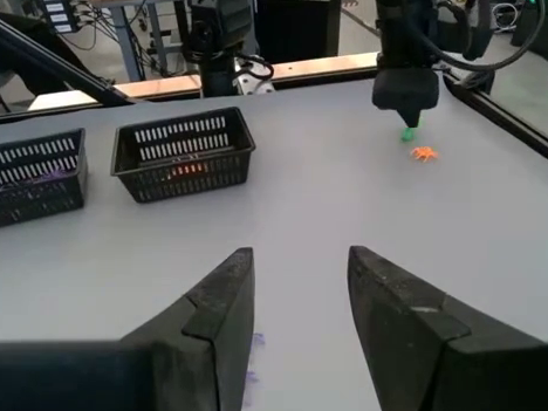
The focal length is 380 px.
Which sits further from the lens, the spot at 298,182 or the spot at 433,320?
The spot at 298,182
between the spot at 89,124 and the spot at 408,372 which is further from camera
The spot at 89,124
If I'm looking through this camera, how far away is the spot at 266,41? Report lengths in centimeters.
~241.6 cm
I want to know how far the spot at 364,96 is from the camera. Report lengths in centimeters.
~60.6 cm
What's the straight distance from the spot at 364,96 over to the spot at 266,41? Report lengths in centimeters.
~201.8 cm
